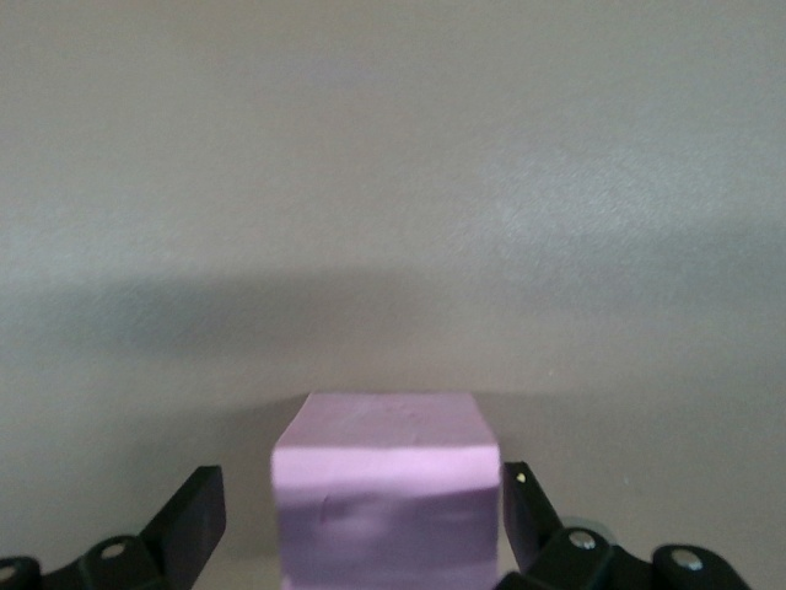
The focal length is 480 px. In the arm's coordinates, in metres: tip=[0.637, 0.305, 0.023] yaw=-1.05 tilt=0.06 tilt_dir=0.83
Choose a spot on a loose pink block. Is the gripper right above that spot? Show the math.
Loose pink block: pixel (387, 498)
Going straight down, the gripper lands at: (364, 470)
Error right in the picture ≈ 0.009 m
Error up in the picture ≈ 0.006 m (as if seen from straight overhead; perspective puts the point's pixel below the landing spot)
Picture right, in the arm's axes = (cos(yaw), sin(yaw)) = (cos(-1.05), sin(-1.05)) = (0.498, -0.867)
Picture up, in the arm's axes = (-sin(yaw), cos(yaw)) = (0.867, 0.498)
Move = error right · picture right + error up · picture up = 0.009 · (0.498, -0.867) + 0.006 · (0.867, 0.498) = (0.010, -0.005) m
Goal = tip + move = (0.637, 0.305) + (0.010, -0.005) = (0.647, 0.300) m
Length of the move = √(0.010² + (-0.005)²) = 0.011 m
Lined up (within 0.02 m)? 0.011 < 0.02, so yes
